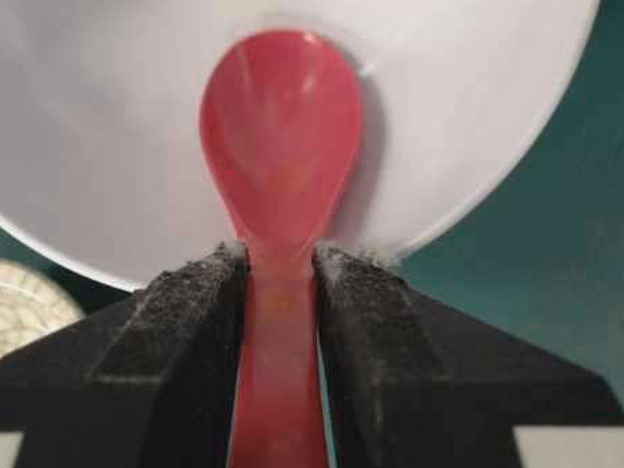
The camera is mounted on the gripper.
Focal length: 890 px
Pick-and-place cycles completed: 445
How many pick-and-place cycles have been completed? A total of 445 pick-and-place cycles have been completed.
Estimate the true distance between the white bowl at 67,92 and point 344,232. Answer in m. 0.08
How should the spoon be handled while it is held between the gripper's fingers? Keep a steady grip on the handle and move it gently so that it does not knock against the dish.
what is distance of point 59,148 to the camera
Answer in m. 0.22
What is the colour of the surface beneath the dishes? Dark teal green
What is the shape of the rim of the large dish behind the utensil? Rounded and curved
